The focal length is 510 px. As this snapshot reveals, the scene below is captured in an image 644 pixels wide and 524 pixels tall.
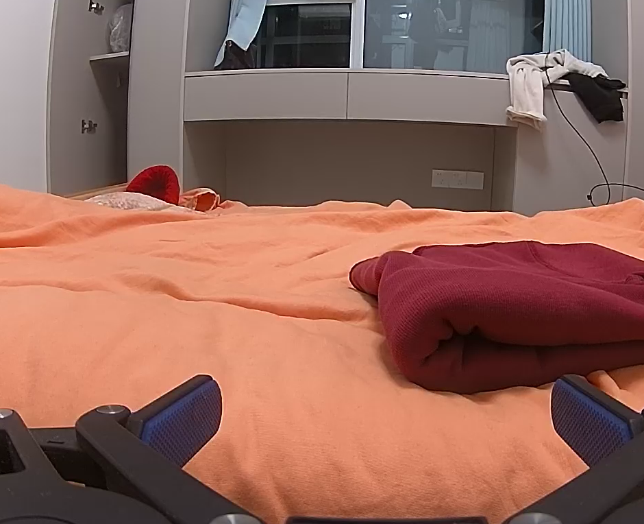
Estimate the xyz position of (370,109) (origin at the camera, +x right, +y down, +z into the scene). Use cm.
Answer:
(18.3, -60.1, 195.9)

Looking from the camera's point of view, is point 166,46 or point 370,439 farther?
point 166,46

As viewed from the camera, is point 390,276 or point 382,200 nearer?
point 390,276

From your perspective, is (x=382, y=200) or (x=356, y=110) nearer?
(x=356, y=110)

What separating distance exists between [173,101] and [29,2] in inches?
32.45

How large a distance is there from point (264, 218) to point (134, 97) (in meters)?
1.73

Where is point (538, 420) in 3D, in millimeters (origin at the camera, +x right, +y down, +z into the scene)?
(99, 75, 216)

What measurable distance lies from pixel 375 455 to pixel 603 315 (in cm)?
15.3

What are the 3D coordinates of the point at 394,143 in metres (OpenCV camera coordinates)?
(0.352, -0.587, 2.471)

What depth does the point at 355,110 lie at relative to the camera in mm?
1972

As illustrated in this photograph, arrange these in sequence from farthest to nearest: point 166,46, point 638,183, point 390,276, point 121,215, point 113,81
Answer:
point 113,81, point 166,46, point 638,183, point 121,215, point 390,276

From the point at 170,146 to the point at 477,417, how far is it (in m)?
2.13

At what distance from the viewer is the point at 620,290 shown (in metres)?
0.28

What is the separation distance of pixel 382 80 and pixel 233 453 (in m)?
1.92

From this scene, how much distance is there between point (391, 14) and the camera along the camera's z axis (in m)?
2.64

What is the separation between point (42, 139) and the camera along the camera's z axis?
1.97 metres

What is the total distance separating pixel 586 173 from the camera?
1.82 m

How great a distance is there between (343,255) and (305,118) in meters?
1.51

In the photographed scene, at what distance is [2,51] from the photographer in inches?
64.67

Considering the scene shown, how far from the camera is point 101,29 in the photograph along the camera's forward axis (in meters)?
2.21

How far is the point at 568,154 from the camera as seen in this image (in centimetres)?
182.3

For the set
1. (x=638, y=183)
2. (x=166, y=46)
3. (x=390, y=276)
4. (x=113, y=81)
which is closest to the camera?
(x=390, y=276)

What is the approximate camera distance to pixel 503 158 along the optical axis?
216.6cm
